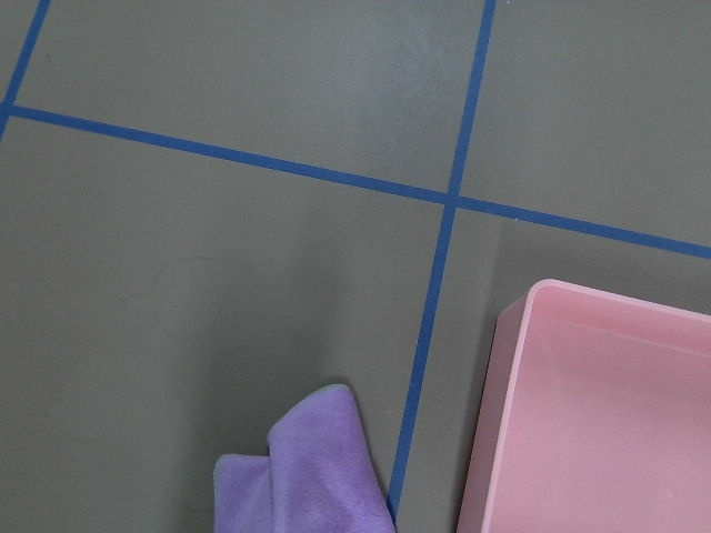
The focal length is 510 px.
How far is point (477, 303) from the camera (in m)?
0.422
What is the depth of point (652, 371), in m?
0.409
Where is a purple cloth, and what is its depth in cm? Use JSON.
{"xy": [314, 485], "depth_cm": 34.4}
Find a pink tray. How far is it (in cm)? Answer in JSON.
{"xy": [593, 438], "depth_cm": 40.1}
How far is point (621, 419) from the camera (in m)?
0.403
